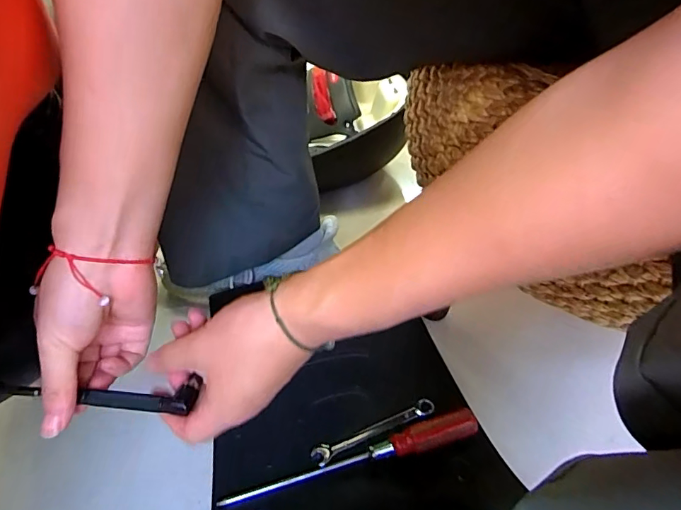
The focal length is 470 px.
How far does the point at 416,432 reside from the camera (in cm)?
45.2

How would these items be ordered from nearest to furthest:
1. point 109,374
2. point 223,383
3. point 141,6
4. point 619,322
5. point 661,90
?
point 661,90, point 141,6, point 223,383, point 109,374, point 619,322

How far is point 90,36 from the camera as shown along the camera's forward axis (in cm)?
23.2

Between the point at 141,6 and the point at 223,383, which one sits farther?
the point at 223,383

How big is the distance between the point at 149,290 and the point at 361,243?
0.158m

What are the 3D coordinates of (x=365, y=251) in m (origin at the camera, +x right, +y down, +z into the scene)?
(0.012, -0.001, 0.233)

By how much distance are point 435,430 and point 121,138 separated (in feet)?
1.223

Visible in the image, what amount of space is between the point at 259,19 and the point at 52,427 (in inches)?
11.95

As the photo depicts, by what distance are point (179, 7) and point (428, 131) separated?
9.83 inches

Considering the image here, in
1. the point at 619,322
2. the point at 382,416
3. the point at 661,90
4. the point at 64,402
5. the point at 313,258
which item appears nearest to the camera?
the point at 661,90

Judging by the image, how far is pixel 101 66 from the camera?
0.238 meters

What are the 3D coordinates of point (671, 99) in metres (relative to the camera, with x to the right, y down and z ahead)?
(0.103, -0.048, 0.151)

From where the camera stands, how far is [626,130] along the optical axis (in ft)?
0.518

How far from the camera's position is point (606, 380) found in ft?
1.541

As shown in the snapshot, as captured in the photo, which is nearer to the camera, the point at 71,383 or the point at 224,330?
the point at 224,330

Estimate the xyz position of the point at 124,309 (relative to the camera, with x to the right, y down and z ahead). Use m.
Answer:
(-0.143, 0.036, 0.307)

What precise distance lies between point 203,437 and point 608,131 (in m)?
0.264

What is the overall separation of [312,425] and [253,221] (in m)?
0.221

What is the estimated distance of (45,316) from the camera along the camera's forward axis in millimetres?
283

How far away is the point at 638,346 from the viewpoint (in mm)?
161

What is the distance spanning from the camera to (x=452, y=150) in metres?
0.390

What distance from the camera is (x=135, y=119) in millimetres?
254

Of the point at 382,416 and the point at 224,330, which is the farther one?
the point at 382,416
